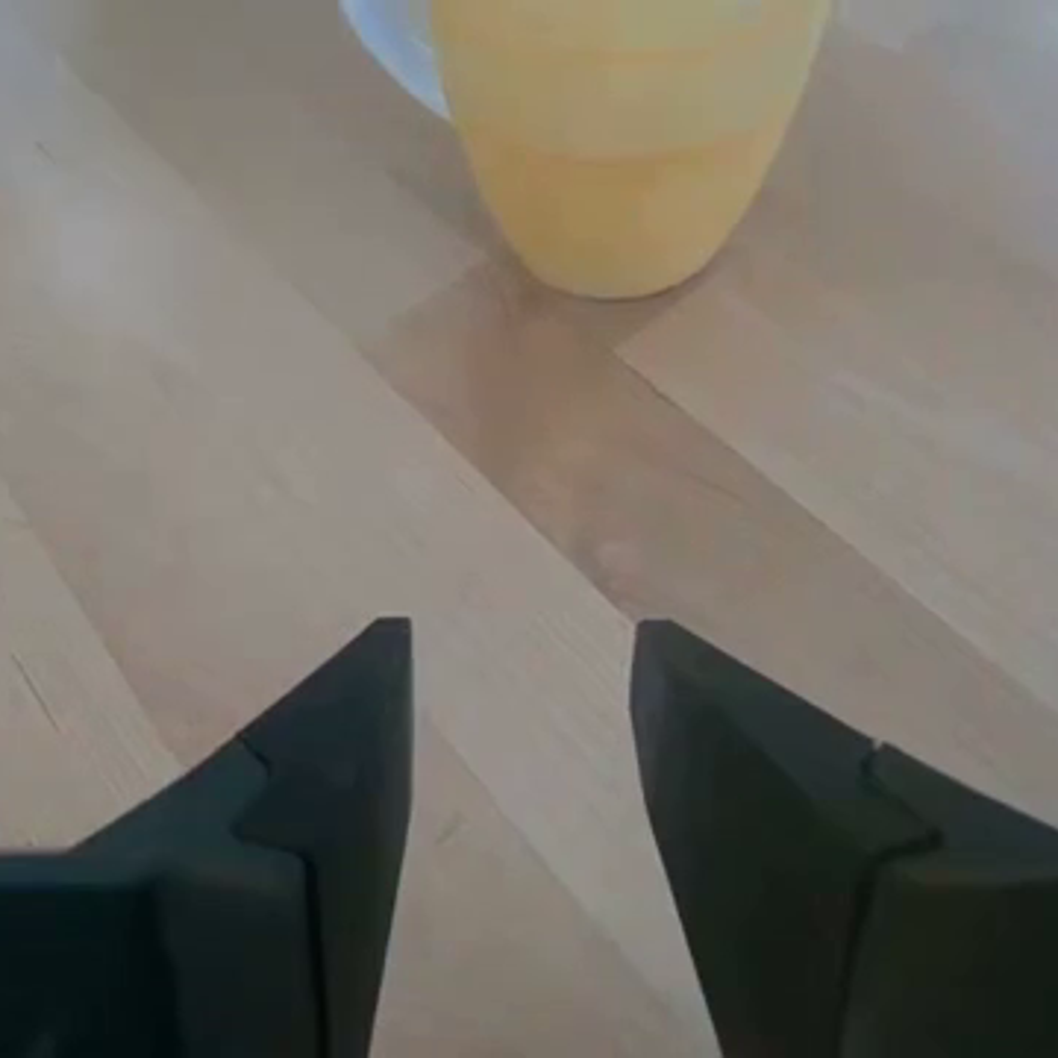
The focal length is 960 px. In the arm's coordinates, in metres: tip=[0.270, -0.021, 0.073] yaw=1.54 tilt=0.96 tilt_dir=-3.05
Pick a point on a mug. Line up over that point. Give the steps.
Mug: pixel (624, 133)
Where the gripper would land: (566, 876)
Offset right in the picture ~ 0.024 m
Offset up in the picture ~ 0.129 m
Picture right, in the arm's axes = (cos(yaw), sin(yaw)) = (cos(1.54), sin(1.54)) = (0.031, 1.000)
Picture up, in the arm's axes = (-sin(yaw), cos(yaw)) = (-1.000, 0.031)
Move = offset right * picture right + offset up * picture up = 0.024 * (0.031, 1.000) + 0.129 * (-1.000, 0.031) = (-0.128, 0.028) m
Goal = tip + move = (0.270, -0.021) + (-0.128, 0.028) = (0.142, 0.007) m
Length of the move = sqrt((-0.128)**2 + 0.028**2) = 0.131 m
Lined up before moving (within 0.02 m)? 0.131 >= 0.02, so no
